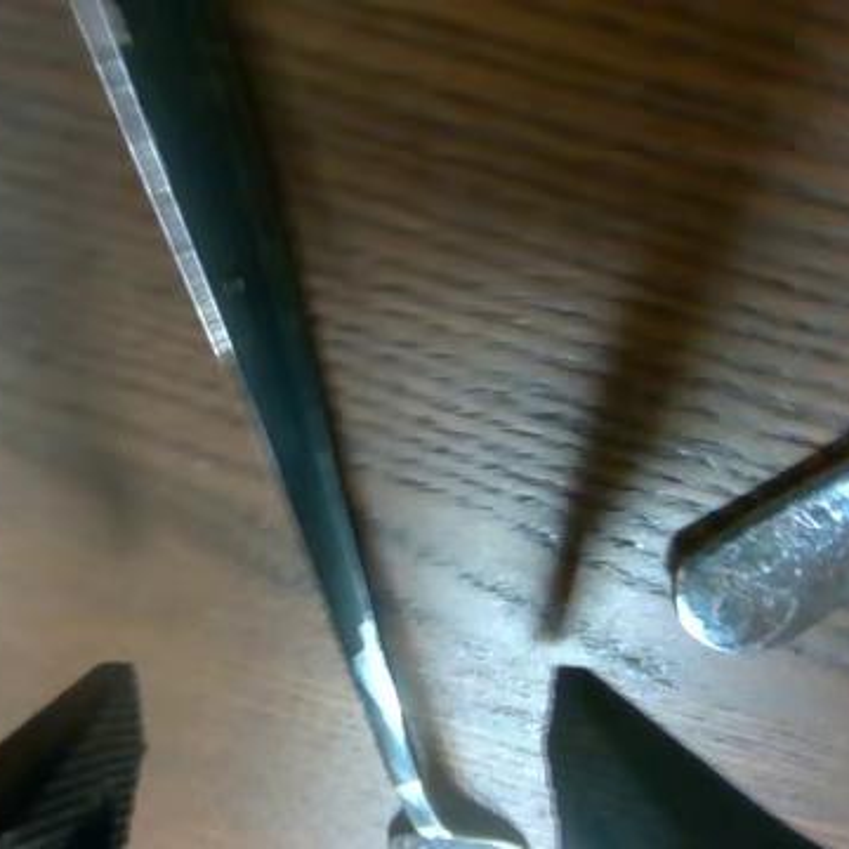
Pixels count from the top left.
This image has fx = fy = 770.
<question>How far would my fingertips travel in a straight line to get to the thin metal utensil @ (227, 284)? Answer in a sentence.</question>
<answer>The gap between the jaw tips and the thin metal utensil @ (227, 284) is about 5.2 centimeters.</answer>
